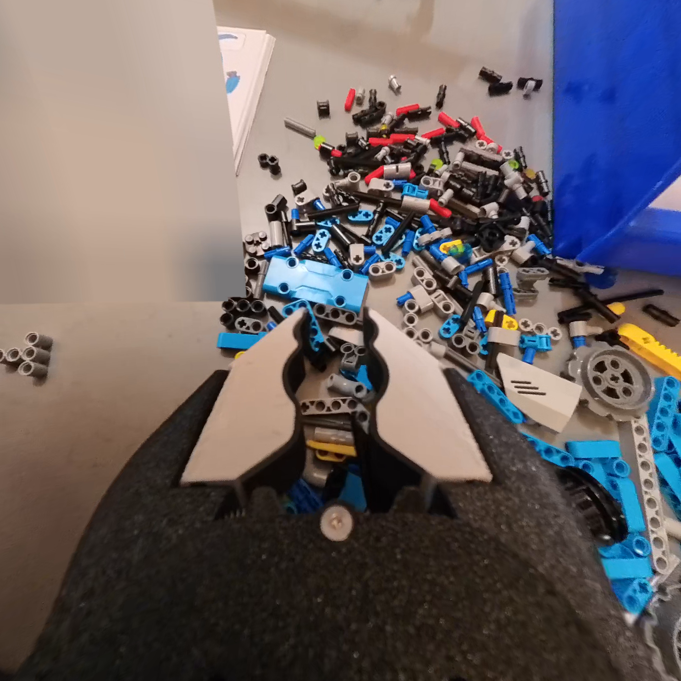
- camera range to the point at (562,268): 16 cm
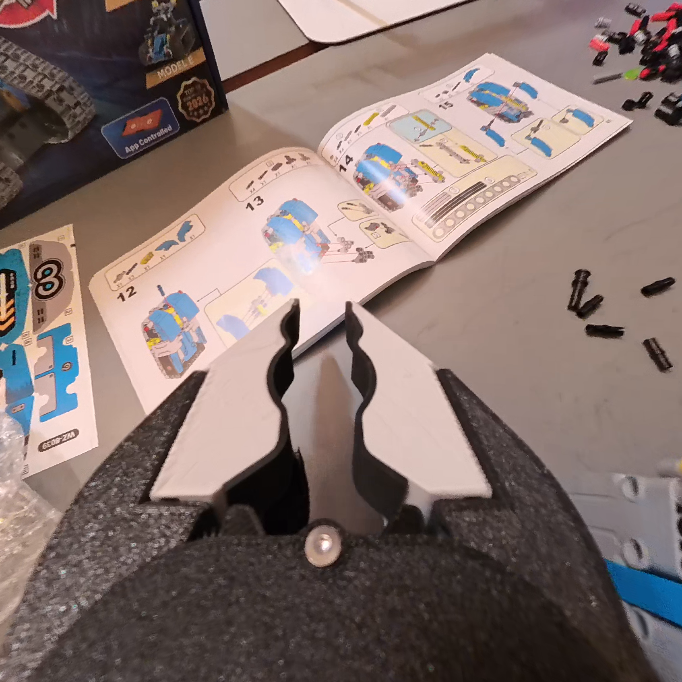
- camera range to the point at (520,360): 17 cm
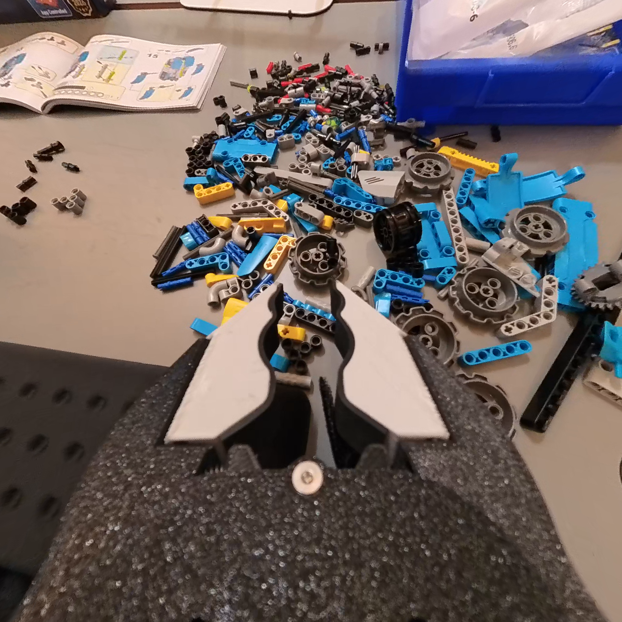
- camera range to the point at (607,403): 14 cm
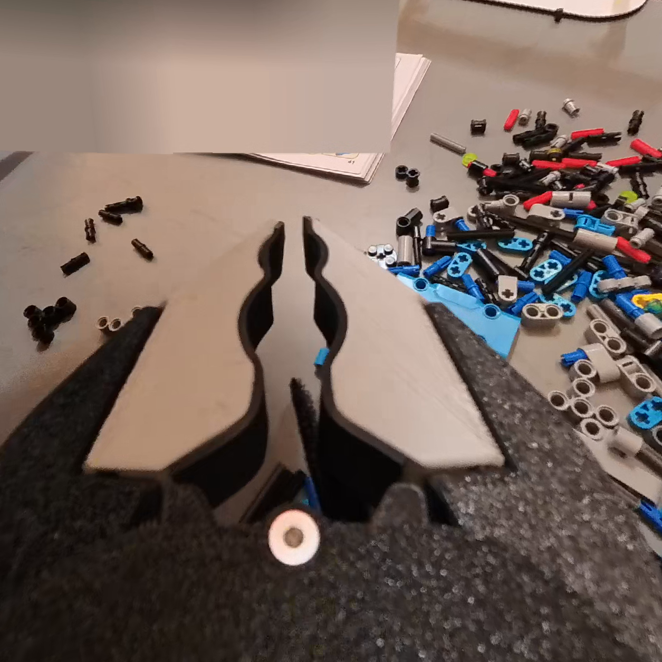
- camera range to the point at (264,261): 11 cm
